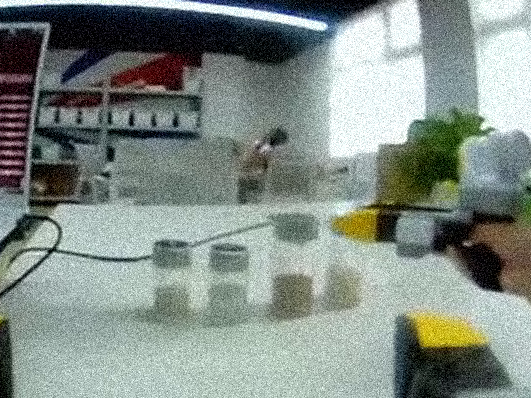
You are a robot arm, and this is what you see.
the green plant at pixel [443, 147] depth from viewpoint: 1.0 m.
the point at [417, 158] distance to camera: 1.1 m.
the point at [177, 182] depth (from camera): 1.7 m.
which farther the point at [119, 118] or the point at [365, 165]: The point at [119, 118].
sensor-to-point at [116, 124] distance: 4.8 m.
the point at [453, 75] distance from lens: 2.7 m.
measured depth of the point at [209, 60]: 5.3 m.
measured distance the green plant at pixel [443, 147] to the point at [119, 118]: 4.7 m.
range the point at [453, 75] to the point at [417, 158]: 2.2 m.
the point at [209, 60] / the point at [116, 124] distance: 1.8 m.
